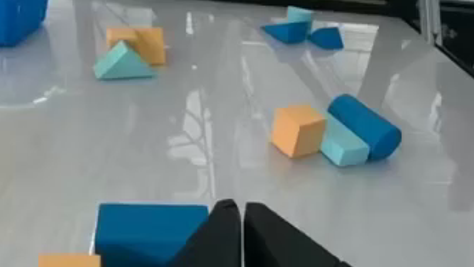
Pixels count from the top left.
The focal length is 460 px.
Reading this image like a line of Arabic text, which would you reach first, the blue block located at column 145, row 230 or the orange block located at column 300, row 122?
the orange block
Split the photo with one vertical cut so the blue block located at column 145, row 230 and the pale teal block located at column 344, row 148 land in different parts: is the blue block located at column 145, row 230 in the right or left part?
left
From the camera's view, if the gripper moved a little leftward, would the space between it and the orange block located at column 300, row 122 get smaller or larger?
larger
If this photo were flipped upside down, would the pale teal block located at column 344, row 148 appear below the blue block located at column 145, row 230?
yes
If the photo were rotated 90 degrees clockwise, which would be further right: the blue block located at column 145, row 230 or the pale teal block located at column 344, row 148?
the pale teal block
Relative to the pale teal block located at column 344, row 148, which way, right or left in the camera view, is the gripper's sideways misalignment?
left
